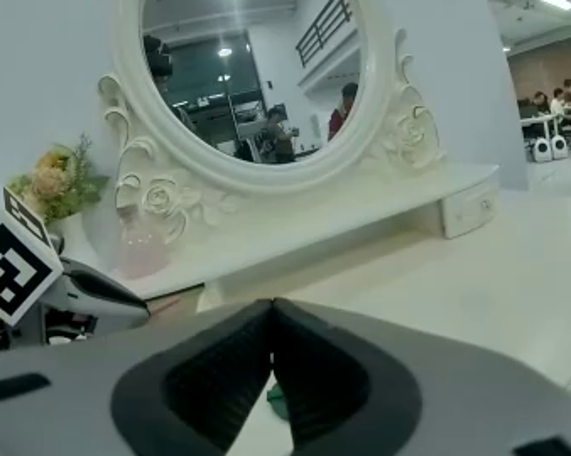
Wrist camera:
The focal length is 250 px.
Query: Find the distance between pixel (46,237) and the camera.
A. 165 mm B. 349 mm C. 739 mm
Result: A
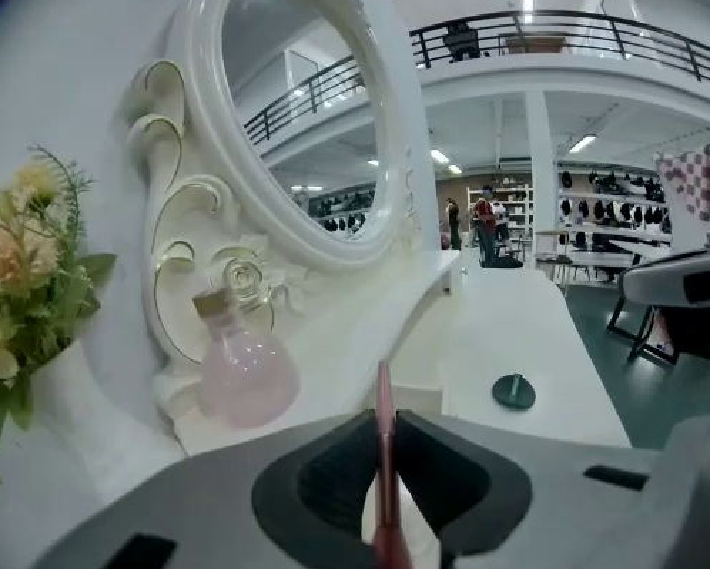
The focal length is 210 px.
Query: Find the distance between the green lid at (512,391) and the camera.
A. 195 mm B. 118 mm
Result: A
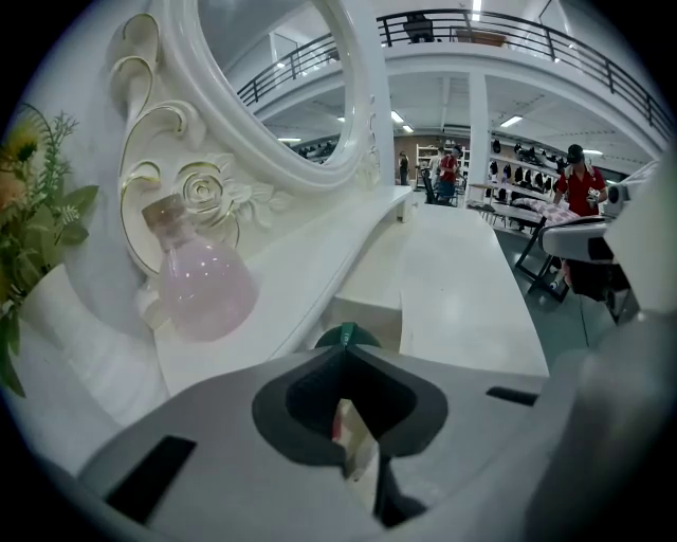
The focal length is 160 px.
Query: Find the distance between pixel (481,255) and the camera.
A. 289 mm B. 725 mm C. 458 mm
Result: A
